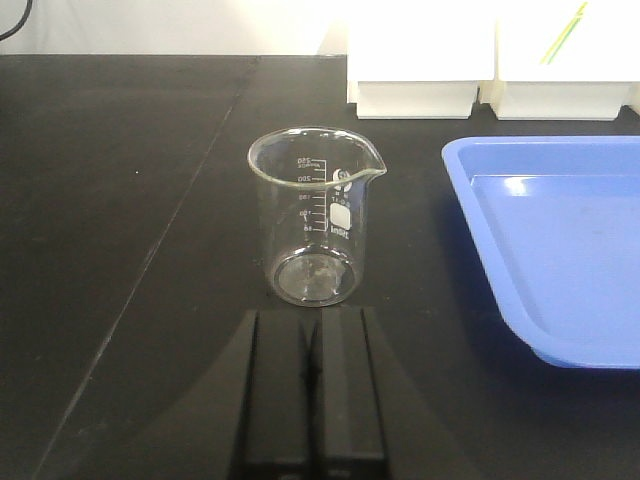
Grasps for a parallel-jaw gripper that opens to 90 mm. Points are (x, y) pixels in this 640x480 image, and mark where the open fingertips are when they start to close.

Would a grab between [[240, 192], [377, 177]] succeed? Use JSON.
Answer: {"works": true}

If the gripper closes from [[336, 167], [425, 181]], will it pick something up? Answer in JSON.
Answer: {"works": false, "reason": "finger_hits_object"}

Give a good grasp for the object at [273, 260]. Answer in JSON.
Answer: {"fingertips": [[241, 192], [383, 187]]}

